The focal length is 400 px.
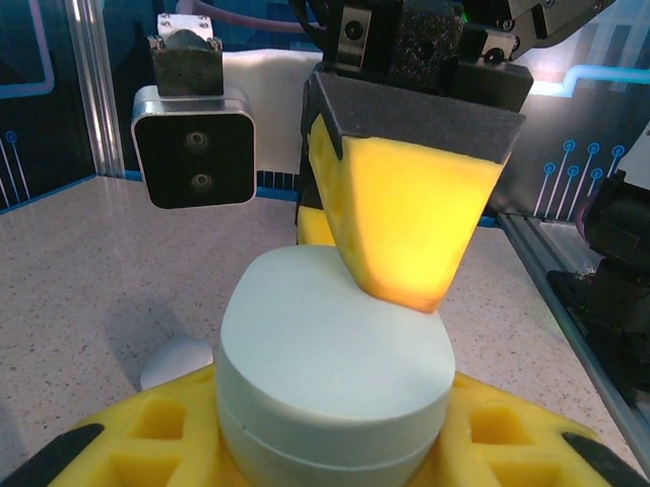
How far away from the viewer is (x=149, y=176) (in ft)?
0.47

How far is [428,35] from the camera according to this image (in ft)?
0.38

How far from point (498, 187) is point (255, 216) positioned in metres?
0.41

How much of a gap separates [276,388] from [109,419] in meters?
0.03

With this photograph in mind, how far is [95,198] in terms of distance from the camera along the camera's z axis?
0.61 meters

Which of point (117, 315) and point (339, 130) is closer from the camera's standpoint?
point (339, 130)

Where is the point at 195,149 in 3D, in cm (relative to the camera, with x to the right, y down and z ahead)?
(-4.6, -3.3, 14.1)

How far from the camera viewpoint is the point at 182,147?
0.14 meters

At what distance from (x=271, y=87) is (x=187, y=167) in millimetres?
44

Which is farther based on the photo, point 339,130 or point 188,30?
point 188,30

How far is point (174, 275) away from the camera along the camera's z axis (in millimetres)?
431

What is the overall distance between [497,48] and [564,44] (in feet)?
1.89

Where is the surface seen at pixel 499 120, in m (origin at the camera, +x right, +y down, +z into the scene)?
(0.046, -0.032, 0.103)

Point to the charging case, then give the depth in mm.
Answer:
[335, 335], 64 mm

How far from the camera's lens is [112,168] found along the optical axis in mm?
752

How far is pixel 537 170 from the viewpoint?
2.104 feet

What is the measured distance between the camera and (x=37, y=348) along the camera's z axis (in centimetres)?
31.6

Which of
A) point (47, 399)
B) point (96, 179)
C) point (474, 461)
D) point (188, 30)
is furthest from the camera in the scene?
point (96, 179)
